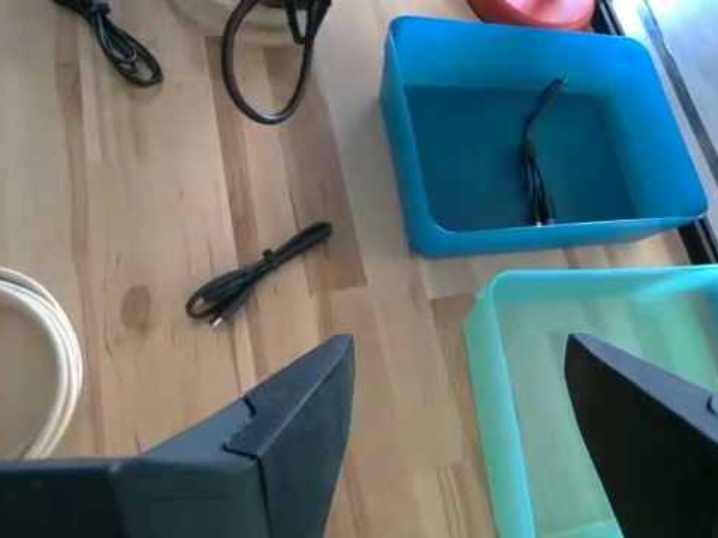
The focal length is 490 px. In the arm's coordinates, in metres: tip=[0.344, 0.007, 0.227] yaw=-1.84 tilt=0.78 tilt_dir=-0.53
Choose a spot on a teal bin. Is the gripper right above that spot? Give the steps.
Teal bin: at (533, 381)
Spot straight below the gripper: (349, 430)
Offset right in the picture ≈ 0.140 m
Offset up in the picture ≈ 0.040 m
Picture right, in the arm's axes = (cos(yaw), sin(yaw)) = (cos(-1.84), sin(-1.84)) = (-0.266, -0.964)
Picture up, in the arm's axes = (-sin(yaw), cos(yaw)) = (0.964, -0.266)
Move = offset right * picture right + offset up * picture up = 0.140 * (-0.266, -0.964) + 0.040 * (0.964, -0.266) = (0.001, -0.146) m
Target = tip + move = (0.344, 0.007) + (0.001, -0.146) = (0.345, -0.139) m
Distance to move = sqrt(0.001^2 + (-0.146)^2) = 0.146 m
Lined up (within 0.02 m)? 0.146 >= 0.02, so no
